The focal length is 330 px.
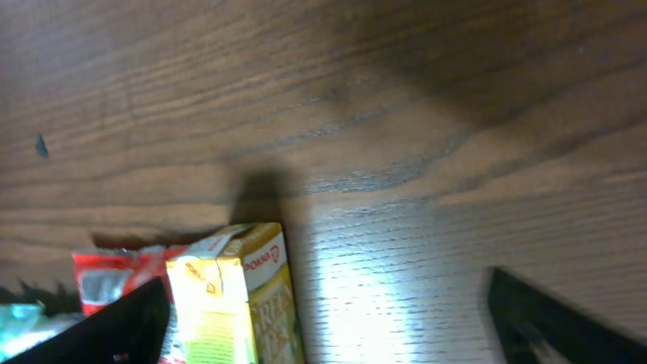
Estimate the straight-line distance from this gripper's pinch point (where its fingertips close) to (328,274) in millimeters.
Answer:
96

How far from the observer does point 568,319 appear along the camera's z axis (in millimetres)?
64

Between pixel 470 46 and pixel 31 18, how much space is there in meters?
0.275

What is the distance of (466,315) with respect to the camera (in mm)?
172

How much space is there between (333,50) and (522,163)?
0.108 m

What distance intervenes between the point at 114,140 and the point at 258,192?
10.7 cm

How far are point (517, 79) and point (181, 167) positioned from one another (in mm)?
190

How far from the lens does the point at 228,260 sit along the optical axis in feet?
0.465

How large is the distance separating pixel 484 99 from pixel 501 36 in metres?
0.029

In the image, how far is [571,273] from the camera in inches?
6.16

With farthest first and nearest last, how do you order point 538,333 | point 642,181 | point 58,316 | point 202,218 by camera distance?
1. point 58,316
2. point 202,218
3. point 642,181
4. point 538,333

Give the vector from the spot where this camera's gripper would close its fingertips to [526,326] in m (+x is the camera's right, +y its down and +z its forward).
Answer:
(0.048, -0.001, -0.019)

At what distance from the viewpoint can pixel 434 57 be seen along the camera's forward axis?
158 mm

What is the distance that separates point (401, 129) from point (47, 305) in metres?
0.298

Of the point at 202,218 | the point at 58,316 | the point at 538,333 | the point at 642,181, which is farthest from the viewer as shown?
the point at 58,316

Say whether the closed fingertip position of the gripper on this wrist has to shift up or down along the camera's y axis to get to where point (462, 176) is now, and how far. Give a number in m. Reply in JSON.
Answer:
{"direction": "up", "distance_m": 0.037}

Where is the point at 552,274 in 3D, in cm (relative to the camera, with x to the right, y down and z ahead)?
(11.3, 4.6, 15.9)

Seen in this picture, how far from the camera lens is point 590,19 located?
0.140 metres

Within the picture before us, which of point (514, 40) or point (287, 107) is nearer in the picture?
point (514, 40)

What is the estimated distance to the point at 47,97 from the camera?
22.4 cm

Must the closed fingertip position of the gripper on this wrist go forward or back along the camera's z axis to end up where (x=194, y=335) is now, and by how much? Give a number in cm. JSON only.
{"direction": "forward", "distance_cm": 5.5}

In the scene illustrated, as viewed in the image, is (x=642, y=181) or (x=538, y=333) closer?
(x=538, y=333)

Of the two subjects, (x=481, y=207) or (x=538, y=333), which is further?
(x=481, y=207)

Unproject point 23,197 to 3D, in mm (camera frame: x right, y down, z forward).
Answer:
(-223, 13, 244)

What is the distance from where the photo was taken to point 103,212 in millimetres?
226

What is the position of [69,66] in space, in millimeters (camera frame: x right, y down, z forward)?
(-167, -76, 215)

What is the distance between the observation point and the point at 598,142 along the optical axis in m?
0.146
